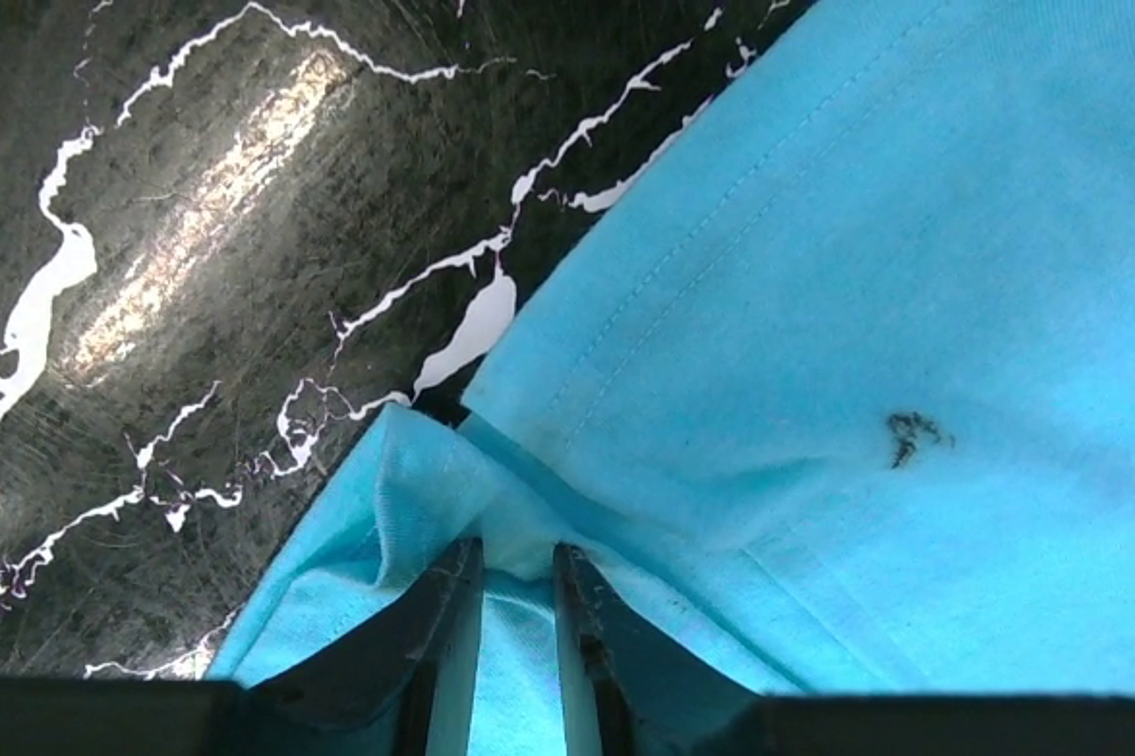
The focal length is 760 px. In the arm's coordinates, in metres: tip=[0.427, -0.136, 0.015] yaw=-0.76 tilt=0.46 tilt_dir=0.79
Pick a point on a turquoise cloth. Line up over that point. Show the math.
Turquoise cloth: pixel (892, 231)
Spot straight below the gripper: (513, 568)
Offset right in the picture ≈ 0.061 m
Offset up in the picture ≈ 0.065 m
Picture right, in the arm's axes = (cos(yaw), sin(yaw)) = (cos(-0.76), sin(-0.76)) = (0.725, -0.689)
Picture up, in the arm's axes = (-sin(yaw), cos(yaw)) = (0.689, 0.725)
Move = offset right · picture right + offset up · picture up = 0.061 · (0.725, -0.689) + 0.065 · (0.689, 0.725) = (0.089, 0.005) m
New position = tip + move = (0.427, -0.136) + (0.089, 0.005) = (0.516, -0.131) m
Length of the move = √(0.089² + 0.005²) = 0.089 m
Lined up already (within 0.02 m)? 0.089 ≥ 0.02, so no
